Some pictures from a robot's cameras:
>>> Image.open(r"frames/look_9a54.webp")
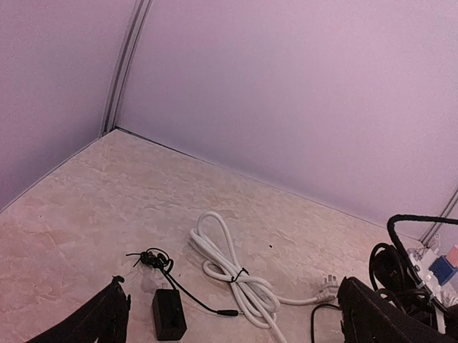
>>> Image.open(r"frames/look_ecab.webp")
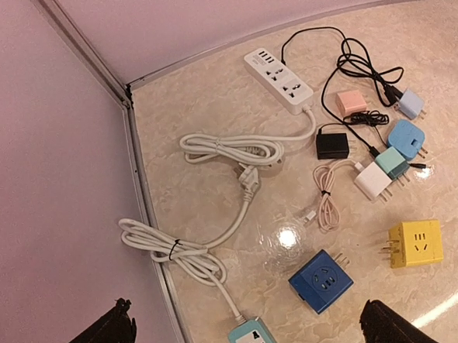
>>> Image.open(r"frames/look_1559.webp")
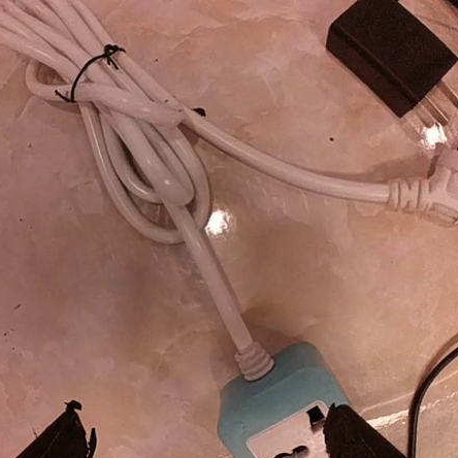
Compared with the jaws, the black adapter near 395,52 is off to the right.
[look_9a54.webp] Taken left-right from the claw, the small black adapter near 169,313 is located 6 cm to the left.
